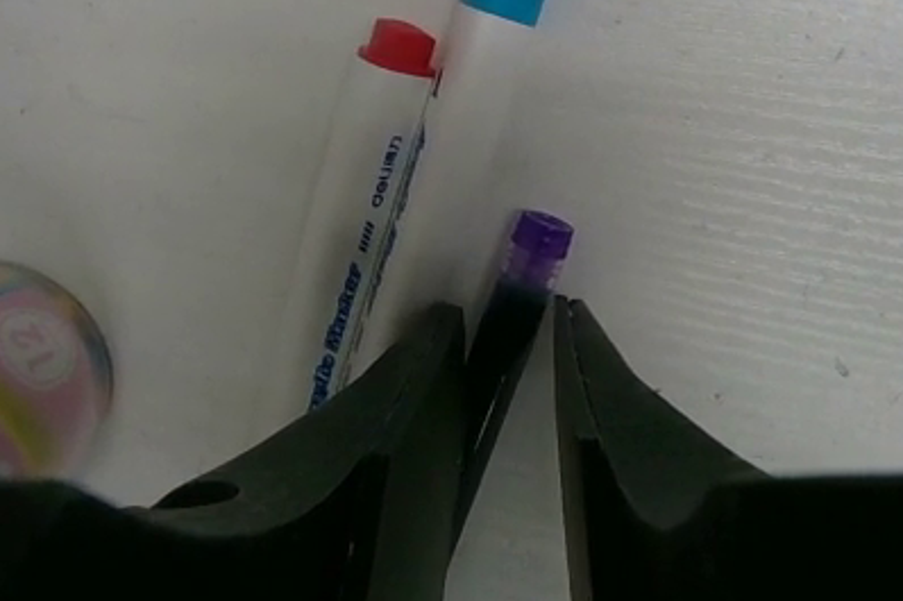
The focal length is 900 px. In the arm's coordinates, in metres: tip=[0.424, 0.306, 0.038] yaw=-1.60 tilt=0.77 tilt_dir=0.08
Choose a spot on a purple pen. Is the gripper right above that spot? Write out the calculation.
Purple pen: at (536, 248)
Spot straight below the gripper: (508, 319)
Gap right in the picture ≈ 0.006 m
Gap up in the picture ≈ 0.012 m
Picture right, in the arm's axes = (cos(yaw), sin(yaw)) = (cos(-1.60), sin(-1.60)) = (-0.029, -1.000)
Picture up, in the arm's axes = (-sin(yaw), cos(yaw)) = (1.000, -0.029)
Move = gap right × picture right + gap up × picture up = 0.006 × (-0.029, -1.000) + 0.012 × (1.000, -0.029) = (0.012, -0.006) m
New position = tip + move = (0.424, 0.306) + (0.012, -0.006) = (0.436, 0.300) m
Distance to move = √(0.012² + (-0.006)²) = 0.013 m
Lined up (within 0.02 m)? 0.013 < 0.02, so yes
